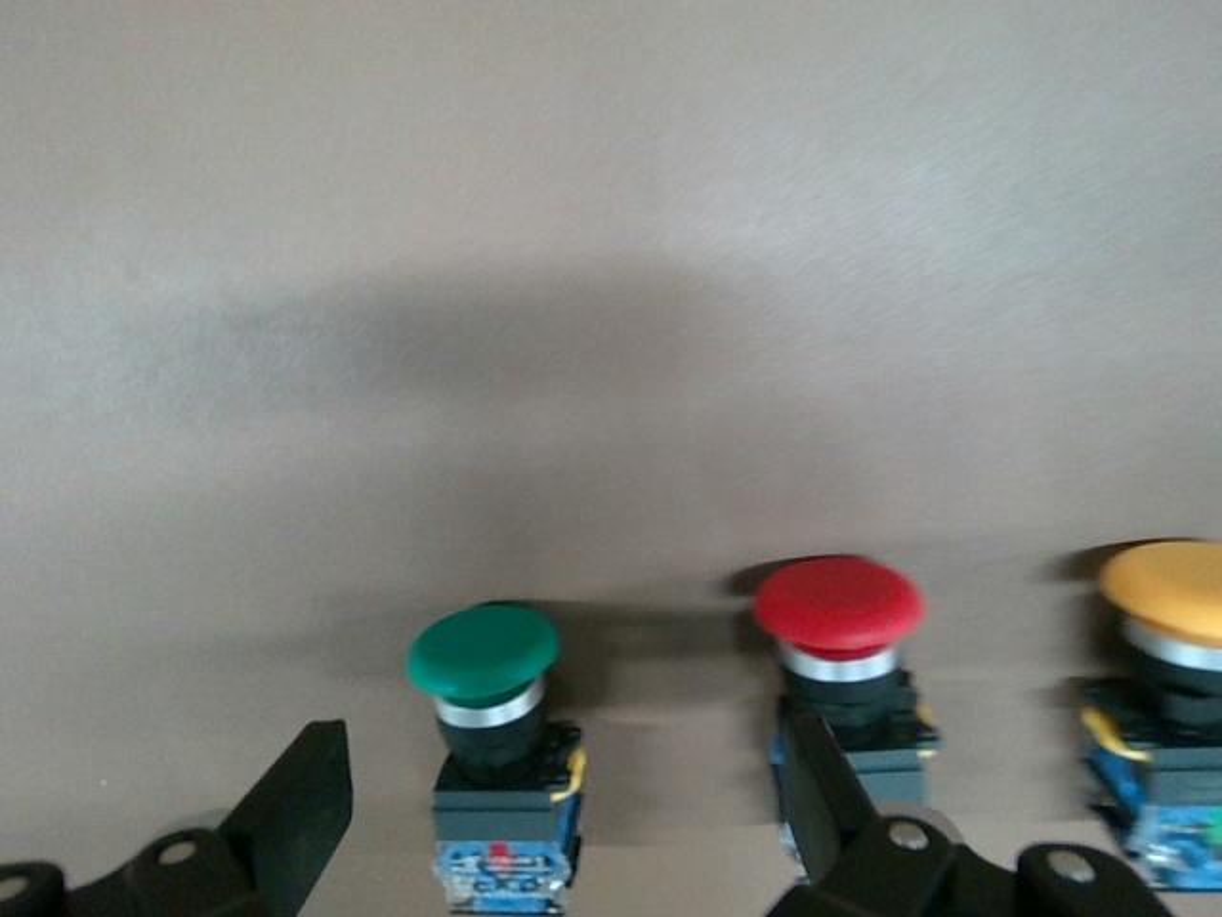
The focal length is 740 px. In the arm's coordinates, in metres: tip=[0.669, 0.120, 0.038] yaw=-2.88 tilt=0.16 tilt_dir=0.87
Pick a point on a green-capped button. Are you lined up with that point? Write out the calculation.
Green-capped button: pixel (485, 654)
Spot straight below the gripper: (595, 645)
Error right in the picture ≈ -0.024 m
Error up in the picture ≈ 0.007 m
Picture right, in the arm's axes = (cos(yaw), sin(yaw)) = (cos(-2.88), sin(-2.88)) = (-0.966, -0.259)
Picture up, in the arm's axes = (-sin(yaw), cos(yaw)) = (0.259, -0.966)
Move = error right * picture right + error up * picture up = -0.024 * (-0.966, -0.259) + 0.007 * (0.259, -0.966) = (0.025, -0.001) m
Goal = tip + move = (0.669, 0.120) + (0.025, -0.001) = (0.694, 0.119) m
Length of the move = sqrt(0.025^2 + (-0.001)^2) = 0.025 m
Lined up (within 0.02 m)? 0.025 >= 0.02, so no
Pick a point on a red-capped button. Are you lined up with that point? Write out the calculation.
Red-capped button: pixel (837, 608)
Spot straight below the gripper: (595, 645)
Error right in the picture ≈ 0.060 m
Error up in the picture ≈ 0.023 m
Picture right, in the arm's axes = (cos(yaw), sin(yaw)) = (cos(-2.88), sin(-2.88)) = (-0.966, -0.259)
Picture up, in the arm's axes = (-sin(yaw), cos(yaw)) = (0.259, -0.966)
Move = error right * picture right + error up * picture up = 0.060 * (-0.966, -0.259) + 0.023 * (0.259, -0.966) = (-0.052, -0.038) m
Goal = tip + move = (0.669, 0.120) + (-0.052, -0.038) = (0.617, 0.082) m
Length of the move = sqrt((-0.052)^2 + (-0.038)^2) = 0.064 m
Lined up (within 0.02 m)? 0.064 >= 0.02, so no
